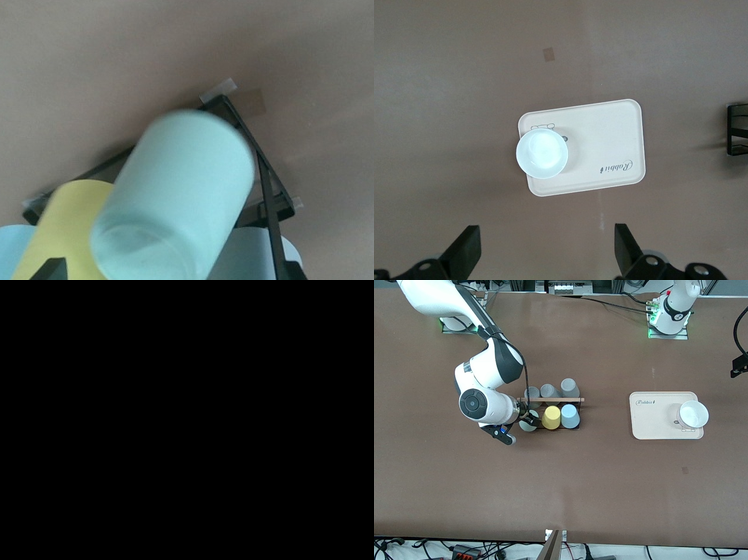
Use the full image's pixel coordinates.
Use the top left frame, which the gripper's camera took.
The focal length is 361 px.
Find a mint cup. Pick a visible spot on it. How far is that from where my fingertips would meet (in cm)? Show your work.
Where the fingertips would meet: at (176, 268), depth ≈ 16.4 cm
Mint cup: at (175, 205), depth ≈ 16.7 cm
Ahead = object depth − fingertip depth = 16.7 − 16.4 = 0.3 cm
Right of the fingertips ≈ -0.1 cm
Down from the fingertips ≈ -2.8 cm
Total distance = √(ahead² + right² + down²) = √(0.3² + (-0.1)² + (-2.8)²) = 2.8 cm
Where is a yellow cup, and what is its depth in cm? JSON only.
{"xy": [73, 224], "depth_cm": 20.7}
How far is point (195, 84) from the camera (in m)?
0.29
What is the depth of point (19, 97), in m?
0.30
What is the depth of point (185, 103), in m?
0.30
